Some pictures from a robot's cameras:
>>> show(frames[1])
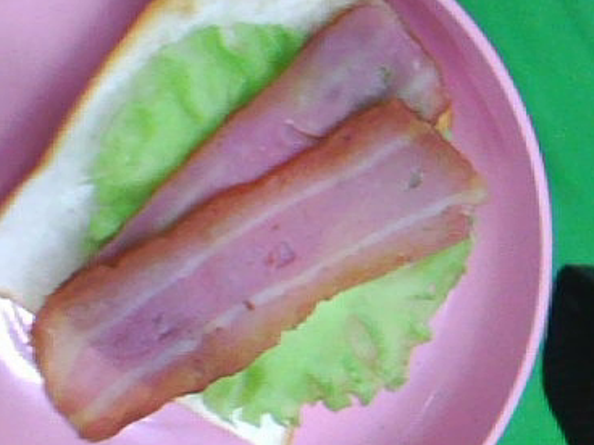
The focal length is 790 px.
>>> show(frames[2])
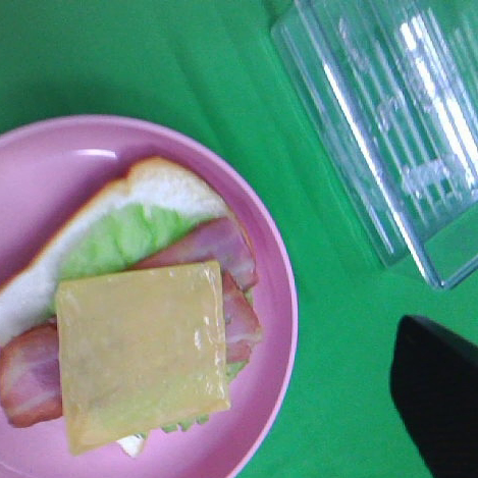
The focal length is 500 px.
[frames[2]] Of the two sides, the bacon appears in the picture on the left.
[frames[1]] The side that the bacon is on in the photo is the left.
